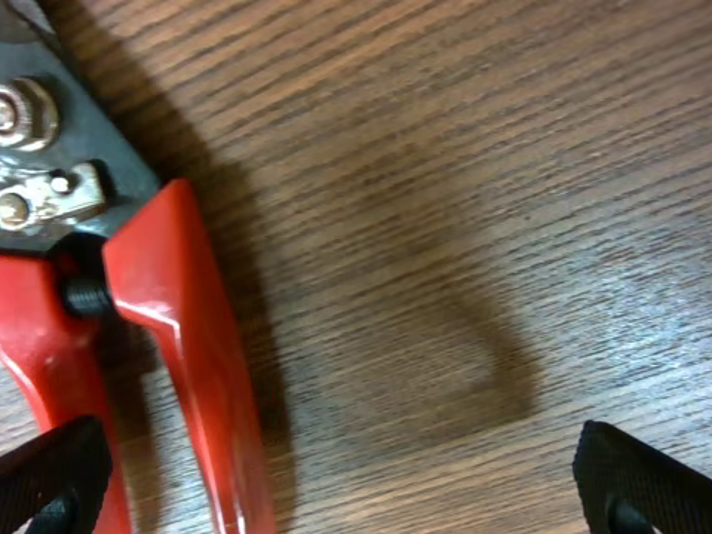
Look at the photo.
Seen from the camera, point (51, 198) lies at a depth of 8.7 centimetres.
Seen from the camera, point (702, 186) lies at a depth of 9.6 centimetres.
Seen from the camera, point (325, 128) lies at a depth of 9.4 centimetres.
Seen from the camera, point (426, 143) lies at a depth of 9.4 centimetres.
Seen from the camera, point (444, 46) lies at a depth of 9.0 centimetres.
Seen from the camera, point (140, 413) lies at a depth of 11.1 centimetres.
